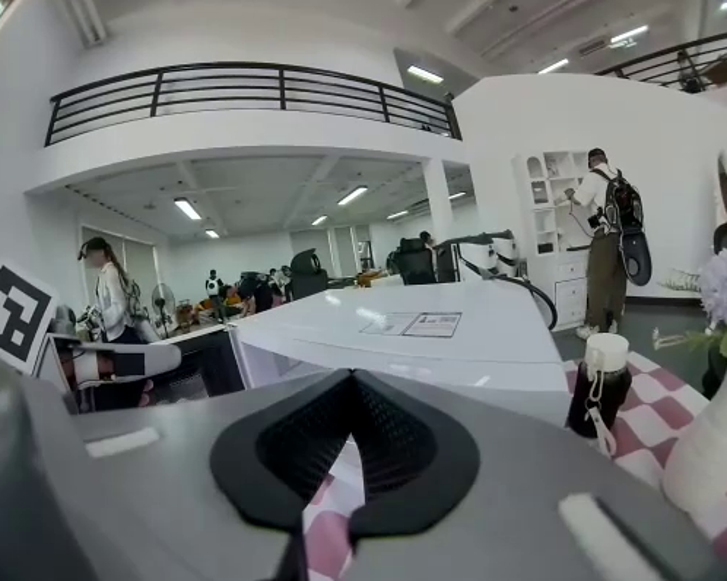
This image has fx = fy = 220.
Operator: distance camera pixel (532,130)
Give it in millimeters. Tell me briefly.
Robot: In this image, the depth of pixel (532,130) is roughly 1657 mm.
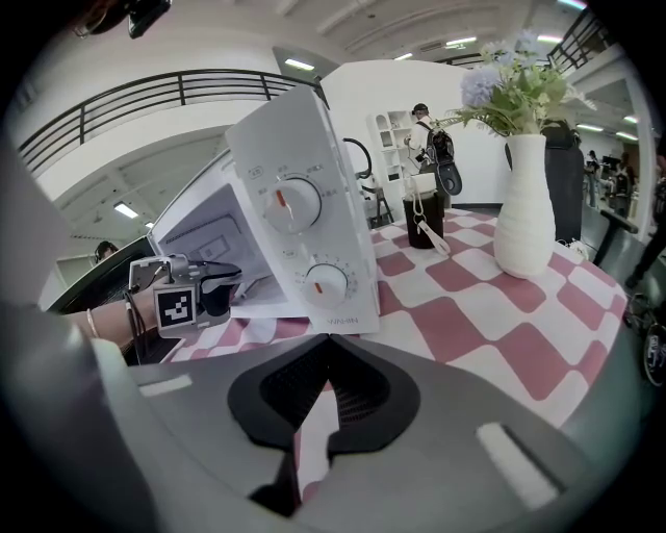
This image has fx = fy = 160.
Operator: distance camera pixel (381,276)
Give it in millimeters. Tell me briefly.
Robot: In this image, the depth of pixel (381,276) is roughly 276 mm.
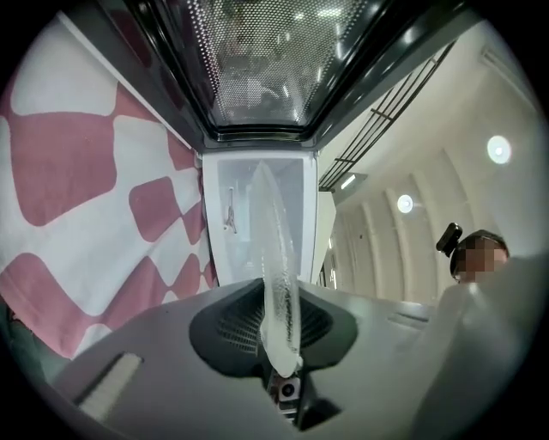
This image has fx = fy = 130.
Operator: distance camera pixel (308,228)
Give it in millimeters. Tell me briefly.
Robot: In this image, the depth of pixel (308,228) is roughly 281 mm.
